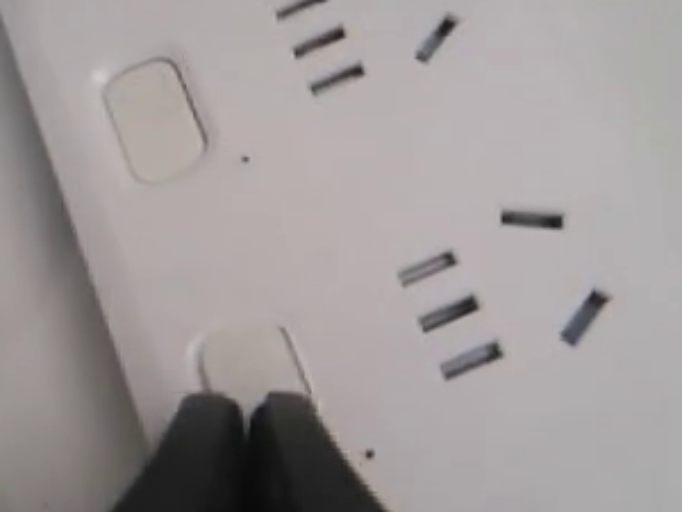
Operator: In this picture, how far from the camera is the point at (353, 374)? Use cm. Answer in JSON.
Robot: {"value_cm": 14.1}
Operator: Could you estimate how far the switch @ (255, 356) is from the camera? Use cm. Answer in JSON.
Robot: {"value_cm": 14.3}
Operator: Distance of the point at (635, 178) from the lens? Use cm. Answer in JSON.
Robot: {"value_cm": 14.6}
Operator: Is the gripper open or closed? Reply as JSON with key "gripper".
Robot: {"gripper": "closed"}
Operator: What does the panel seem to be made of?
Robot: White plastic
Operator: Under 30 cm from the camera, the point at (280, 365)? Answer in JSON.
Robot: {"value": true}
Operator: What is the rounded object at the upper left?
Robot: It is a white rocker switch.
